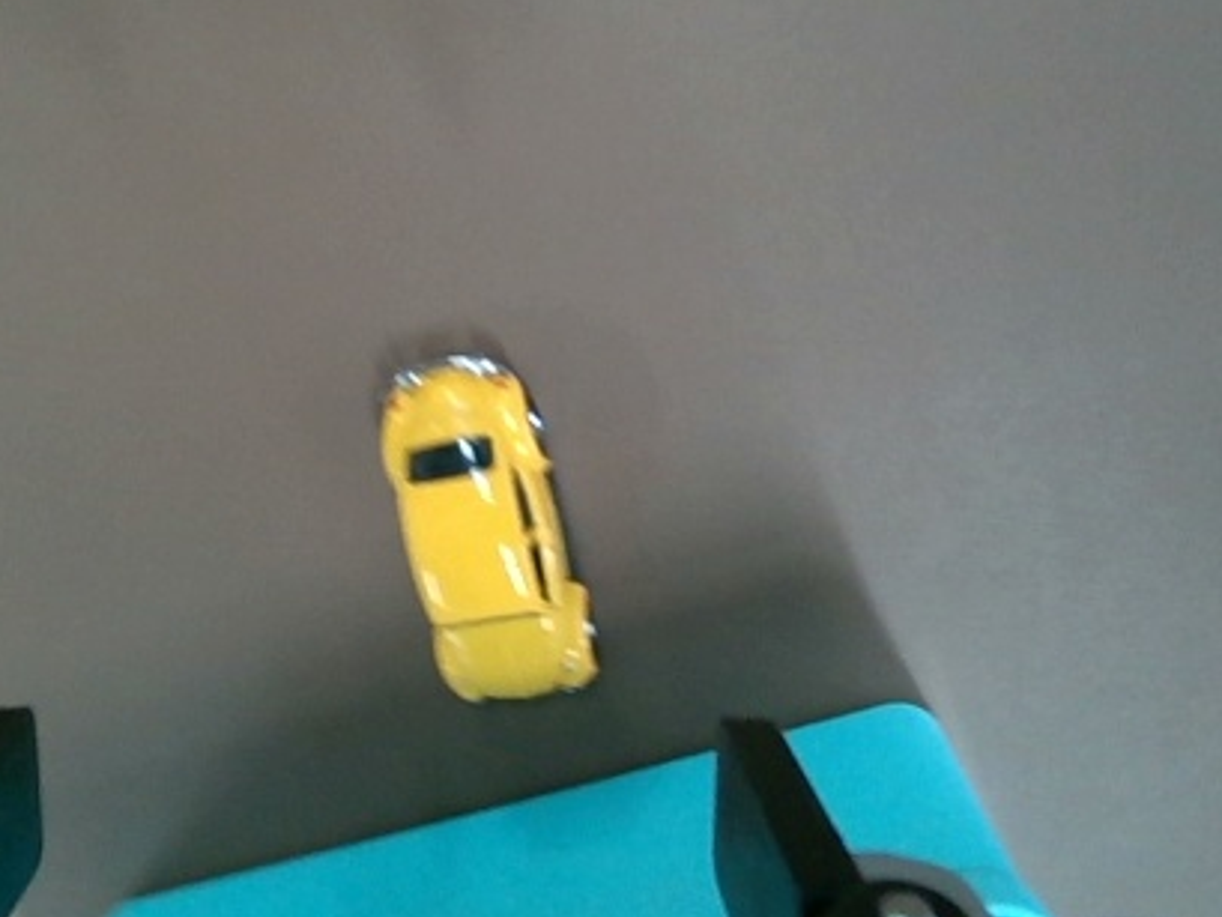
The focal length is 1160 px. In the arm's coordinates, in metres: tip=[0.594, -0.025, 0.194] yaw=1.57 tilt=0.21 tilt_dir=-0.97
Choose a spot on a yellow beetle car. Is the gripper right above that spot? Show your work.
Yellow beetle car: pixel (467, 464)
Going straight down, the gripper lands at: (533, 372)
Error right in the picture ≈ -0.015 m
Error up in the picture ≈ -0.019 m
Picture right, in the arm's axes = (cos(yaw), sin(yaw)) = (cos(1.57), sin(1.57)) = (0.001, 1.000)
Picture up, in the arm's axes = (-sin(yaw), cos(yaw)) = (-1.000, 0.001)
Move = error right × picture right + error up × picture up = -0.015 × (0.001, 1.000) + (-0.019) × (-1.000, 0.001) = (0.019, -0.015) m
Goal = tip + move = (0.594, -0.025) + (0.019, -0.015) = (0.613, -0.040) m
Distance to move = √(0.019² + (-0.015)²) = 0.024 m
Lined up (within 0.02 m)? 0.024 ≥ 0.02, so no
